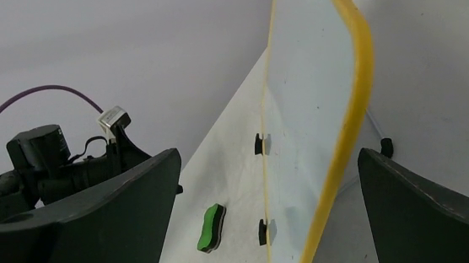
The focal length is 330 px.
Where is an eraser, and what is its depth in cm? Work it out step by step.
Position in the image: (212, 227)
Endpoints: (207, 252), (218, 203)
Size in the image = √((218 - 207)² + (252 - 203)²) = 50 px
Real size ≈ 7.4 cm
Distance from the camera = focal length × real size / size in the image = 330 × 7.4 / 50 = 48.8 cm
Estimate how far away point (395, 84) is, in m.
0.37
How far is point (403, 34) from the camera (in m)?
0.40
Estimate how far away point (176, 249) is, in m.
0.60
